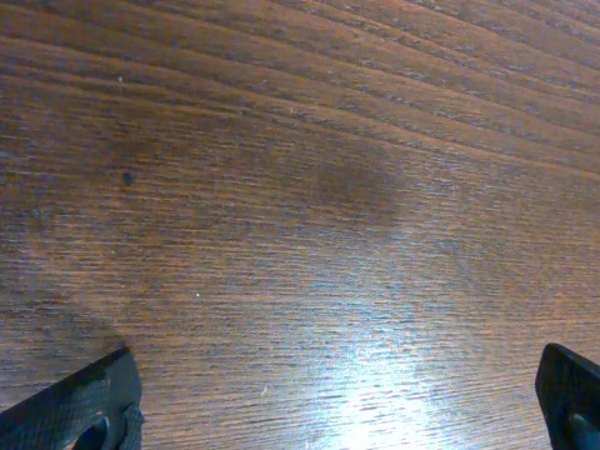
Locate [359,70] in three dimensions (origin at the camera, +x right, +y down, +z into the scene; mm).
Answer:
(15, -39, 102)

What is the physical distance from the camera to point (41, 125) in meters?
0.09

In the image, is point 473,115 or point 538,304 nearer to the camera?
point 473,115

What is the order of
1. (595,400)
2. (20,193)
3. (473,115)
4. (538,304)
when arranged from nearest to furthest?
(595,400)
(20,193)
(473,115)
(538,304)

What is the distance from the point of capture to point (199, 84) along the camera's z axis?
0.09m

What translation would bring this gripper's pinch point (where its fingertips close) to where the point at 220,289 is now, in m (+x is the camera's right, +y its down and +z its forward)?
(-0.028, -0.018, 0.010)

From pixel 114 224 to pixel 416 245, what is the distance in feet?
0.26

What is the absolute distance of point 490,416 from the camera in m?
0.14

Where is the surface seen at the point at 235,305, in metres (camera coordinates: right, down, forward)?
(-0.016, 0.021, 0.107)

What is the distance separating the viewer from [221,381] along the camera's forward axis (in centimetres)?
11.1

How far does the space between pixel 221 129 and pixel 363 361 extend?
0.08 meters

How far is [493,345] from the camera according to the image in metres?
0.13

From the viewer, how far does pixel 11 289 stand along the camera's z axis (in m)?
0.09

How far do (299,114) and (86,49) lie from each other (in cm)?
4.6

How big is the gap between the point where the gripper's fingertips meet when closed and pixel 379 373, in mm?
35

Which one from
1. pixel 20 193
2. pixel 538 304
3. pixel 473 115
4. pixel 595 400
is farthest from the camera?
pixel 538 304

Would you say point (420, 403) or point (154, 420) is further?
point (420, 403)

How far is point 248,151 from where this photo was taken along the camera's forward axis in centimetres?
9.9

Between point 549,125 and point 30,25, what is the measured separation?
13.7 centimetres

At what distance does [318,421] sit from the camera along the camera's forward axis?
0.12 m

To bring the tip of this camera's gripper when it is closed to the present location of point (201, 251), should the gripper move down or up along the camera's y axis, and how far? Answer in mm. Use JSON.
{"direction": "up", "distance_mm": 27}

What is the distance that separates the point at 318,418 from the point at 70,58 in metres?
0.11

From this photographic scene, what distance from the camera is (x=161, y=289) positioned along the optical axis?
0.10m

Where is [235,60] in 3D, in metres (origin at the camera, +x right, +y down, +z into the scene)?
(-0.014, -0.038, 0.094)

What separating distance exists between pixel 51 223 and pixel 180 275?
2.9cm

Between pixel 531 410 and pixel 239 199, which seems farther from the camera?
pixel 531 410

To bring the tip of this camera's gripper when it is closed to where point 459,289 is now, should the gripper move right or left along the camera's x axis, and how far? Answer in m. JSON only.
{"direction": "right", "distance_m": 0.042}
